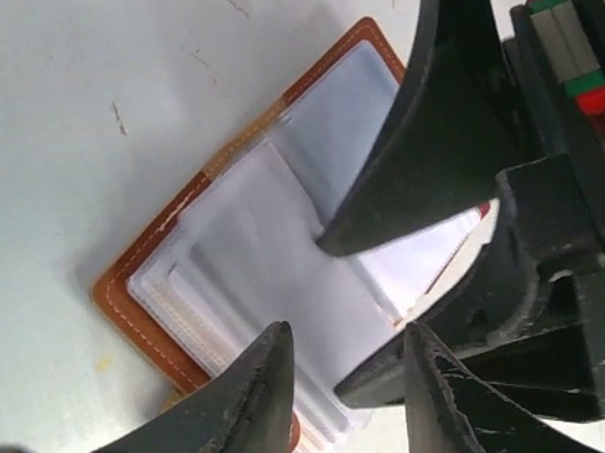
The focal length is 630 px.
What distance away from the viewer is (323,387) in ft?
0.725

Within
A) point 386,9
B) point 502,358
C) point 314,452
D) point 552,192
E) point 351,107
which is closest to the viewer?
point 552,192

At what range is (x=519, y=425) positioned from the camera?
3.20 inches

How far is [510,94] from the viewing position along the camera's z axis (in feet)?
0.574

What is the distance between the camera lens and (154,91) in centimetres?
21.2

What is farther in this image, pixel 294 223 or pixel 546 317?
pixel 294 223

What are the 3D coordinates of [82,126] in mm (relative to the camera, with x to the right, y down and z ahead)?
(-65, -29, 195)

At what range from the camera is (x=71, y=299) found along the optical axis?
184mm

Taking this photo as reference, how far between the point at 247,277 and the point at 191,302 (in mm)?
22

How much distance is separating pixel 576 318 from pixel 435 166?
0.071 meters

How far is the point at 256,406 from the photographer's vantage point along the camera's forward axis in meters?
0.093

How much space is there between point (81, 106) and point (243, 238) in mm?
63

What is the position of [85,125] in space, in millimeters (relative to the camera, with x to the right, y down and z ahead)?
(-64, -30, 196)

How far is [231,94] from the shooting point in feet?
0.760

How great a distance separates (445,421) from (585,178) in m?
0.053

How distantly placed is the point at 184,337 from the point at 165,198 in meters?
0.046

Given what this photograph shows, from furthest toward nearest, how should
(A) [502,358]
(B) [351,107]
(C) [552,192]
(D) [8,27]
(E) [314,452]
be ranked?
(B) [351,107] > (E) [314,452] > (D) [8,27] > (A) [502,358] > (C) [552,192]

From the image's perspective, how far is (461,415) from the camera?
86 millimetres

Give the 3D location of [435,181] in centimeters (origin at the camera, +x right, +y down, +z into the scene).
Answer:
(4.3, -1.4, 20.0)

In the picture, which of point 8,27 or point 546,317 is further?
point 8,27

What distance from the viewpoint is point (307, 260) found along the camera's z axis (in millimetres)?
225

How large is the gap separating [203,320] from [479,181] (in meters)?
0.097
